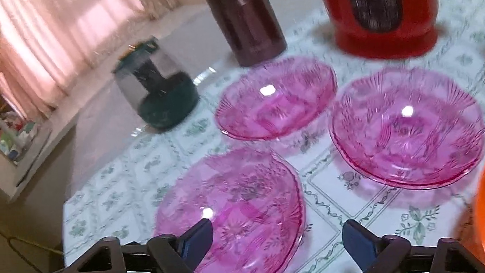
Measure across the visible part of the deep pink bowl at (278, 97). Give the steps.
Real span ≈ 17.8 cm
Opposite edges: (215, 116), (336, 83)
Apparent span = sqrt((336 - 215)^2 + (116 - 83)^2) = 125 px
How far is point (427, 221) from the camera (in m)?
0.216
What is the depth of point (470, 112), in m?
0.237
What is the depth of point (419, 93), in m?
0.299
